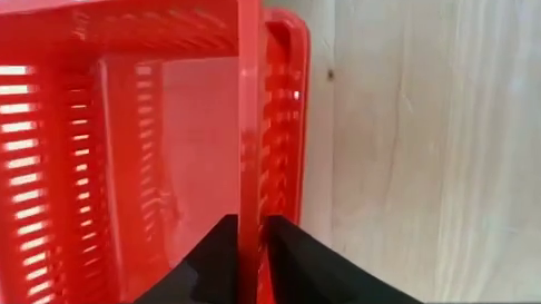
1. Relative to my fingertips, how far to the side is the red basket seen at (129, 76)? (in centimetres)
left: 5.6
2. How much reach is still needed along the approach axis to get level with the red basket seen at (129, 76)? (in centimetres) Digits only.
7.9
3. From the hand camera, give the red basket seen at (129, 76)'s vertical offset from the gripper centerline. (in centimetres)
up: 3.9
